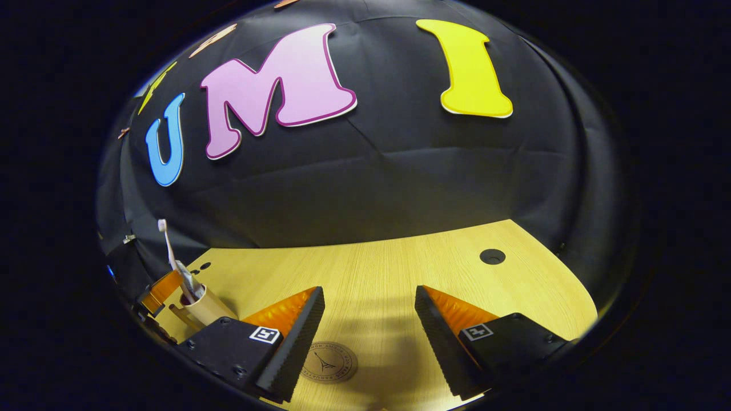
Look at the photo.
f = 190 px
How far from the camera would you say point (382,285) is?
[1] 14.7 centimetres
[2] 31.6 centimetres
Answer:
2
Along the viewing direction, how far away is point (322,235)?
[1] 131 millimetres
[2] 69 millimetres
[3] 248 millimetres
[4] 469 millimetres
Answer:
4
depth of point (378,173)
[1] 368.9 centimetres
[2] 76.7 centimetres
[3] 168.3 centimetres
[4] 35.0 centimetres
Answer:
4
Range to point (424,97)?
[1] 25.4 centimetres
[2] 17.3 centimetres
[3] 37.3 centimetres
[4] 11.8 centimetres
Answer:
1
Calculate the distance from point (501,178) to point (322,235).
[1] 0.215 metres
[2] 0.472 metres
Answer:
2
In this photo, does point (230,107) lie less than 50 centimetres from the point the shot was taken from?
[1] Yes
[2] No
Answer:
1
